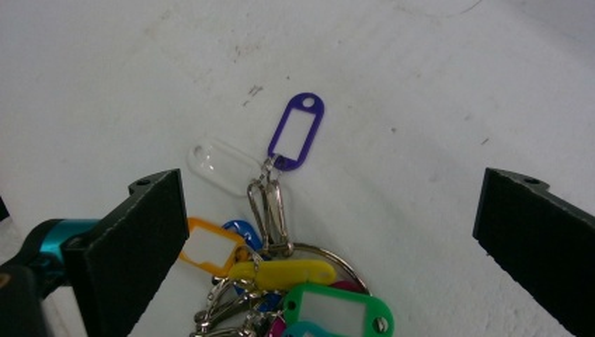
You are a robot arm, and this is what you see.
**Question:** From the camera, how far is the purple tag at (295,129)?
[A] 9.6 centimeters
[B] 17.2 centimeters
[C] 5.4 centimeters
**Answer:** [B]

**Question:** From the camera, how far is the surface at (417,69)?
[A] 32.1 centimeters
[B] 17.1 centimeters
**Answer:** [B]

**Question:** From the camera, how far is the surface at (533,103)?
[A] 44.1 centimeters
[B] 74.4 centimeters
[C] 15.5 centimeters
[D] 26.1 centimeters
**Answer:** [C]

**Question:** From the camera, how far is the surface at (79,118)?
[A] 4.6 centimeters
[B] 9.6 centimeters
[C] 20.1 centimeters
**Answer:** [C]

